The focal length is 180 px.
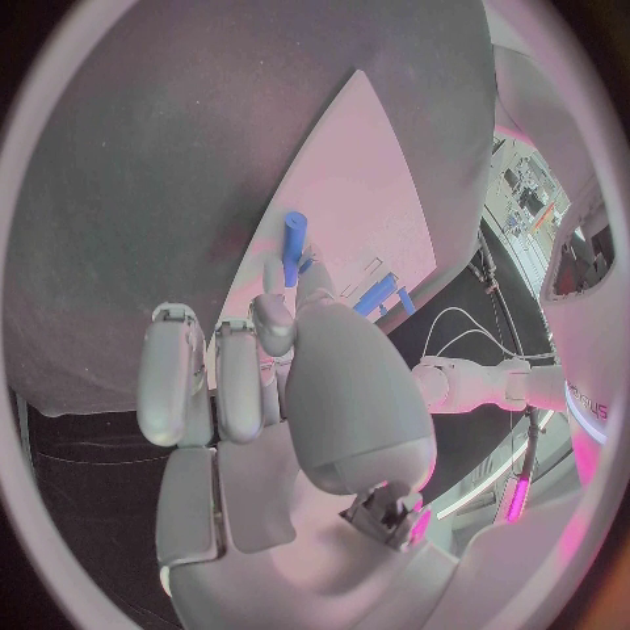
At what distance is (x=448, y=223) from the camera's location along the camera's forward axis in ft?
0.693

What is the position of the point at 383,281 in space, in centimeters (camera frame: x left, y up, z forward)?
(-8.9, 3.1, 19.7)

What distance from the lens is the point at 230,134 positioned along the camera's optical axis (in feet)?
0.200

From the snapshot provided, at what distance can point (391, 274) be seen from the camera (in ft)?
0.643

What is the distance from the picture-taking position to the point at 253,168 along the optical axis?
0.079 meters

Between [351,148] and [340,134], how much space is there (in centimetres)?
1.1

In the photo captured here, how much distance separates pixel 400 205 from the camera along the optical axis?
0.141 meters

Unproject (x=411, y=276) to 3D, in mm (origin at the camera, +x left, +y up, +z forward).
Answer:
(-190, 56, 291)

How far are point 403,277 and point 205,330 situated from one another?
0.988 feet

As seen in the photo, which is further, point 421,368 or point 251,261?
point 421,368

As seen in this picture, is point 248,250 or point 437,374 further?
point 437,374

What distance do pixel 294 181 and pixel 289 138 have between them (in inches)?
0.82

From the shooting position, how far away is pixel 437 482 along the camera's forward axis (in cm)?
72.5

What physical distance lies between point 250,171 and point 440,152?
16.4cm

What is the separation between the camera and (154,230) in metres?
0.073

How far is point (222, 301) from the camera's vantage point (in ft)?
0.480

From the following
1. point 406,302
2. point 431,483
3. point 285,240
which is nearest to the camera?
point 285,240
